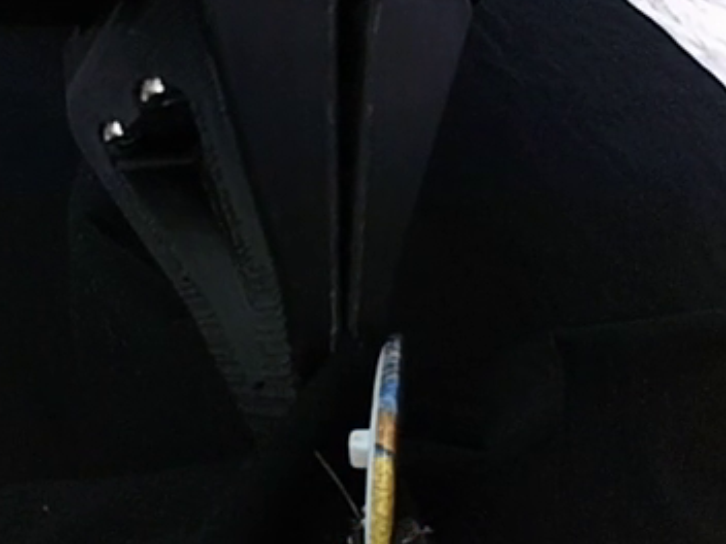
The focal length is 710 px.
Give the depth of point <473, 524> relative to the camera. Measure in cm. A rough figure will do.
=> I'd estimate 20 cm.
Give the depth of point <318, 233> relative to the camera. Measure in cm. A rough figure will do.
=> I'd estimate 9 cm.
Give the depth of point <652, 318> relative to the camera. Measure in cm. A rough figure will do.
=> I'd estimate 26 cm.
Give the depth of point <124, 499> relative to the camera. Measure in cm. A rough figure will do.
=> I'd estimate 18 cm.
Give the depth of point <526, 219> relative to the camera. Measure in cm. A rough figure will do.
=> I'd estimate 29 cm.
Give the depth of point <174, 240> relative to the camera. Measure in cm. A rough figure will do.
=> I'd estimate 11 cm.
